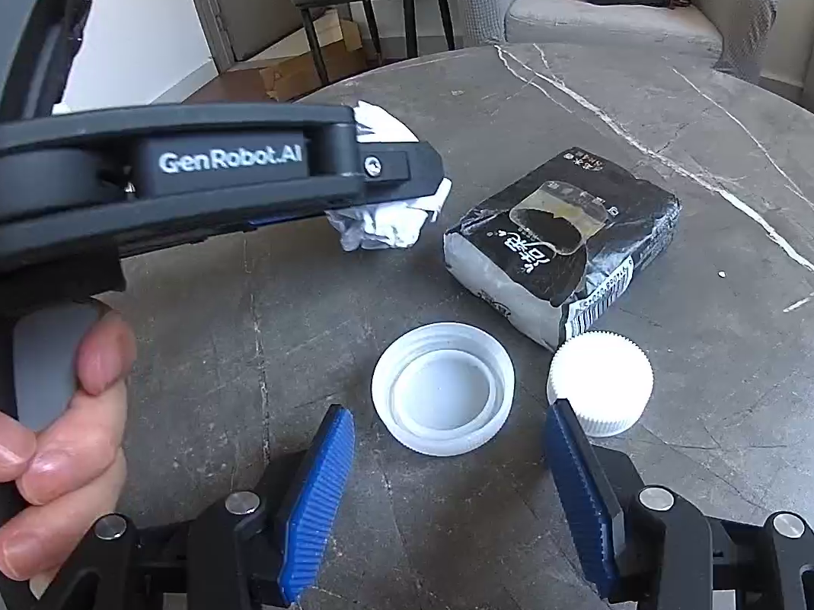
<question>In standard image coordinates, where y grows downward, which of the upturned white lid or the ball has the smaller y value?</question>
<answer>the ball</answer>
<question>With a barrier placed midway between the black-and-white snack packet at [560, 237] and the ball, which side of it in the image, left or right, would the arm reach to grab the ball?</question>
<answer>left</answer>
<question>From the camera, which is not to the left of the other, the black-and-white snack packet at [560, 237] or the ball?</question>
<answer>the black-and-white snack packet</answer>
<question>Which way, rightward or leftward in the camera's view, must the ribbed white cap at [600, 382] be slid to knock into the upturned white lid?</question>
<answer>leftward</answer>
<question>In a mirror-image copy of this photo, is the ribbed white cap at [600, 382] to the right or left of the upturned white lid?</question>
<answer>left</answer>
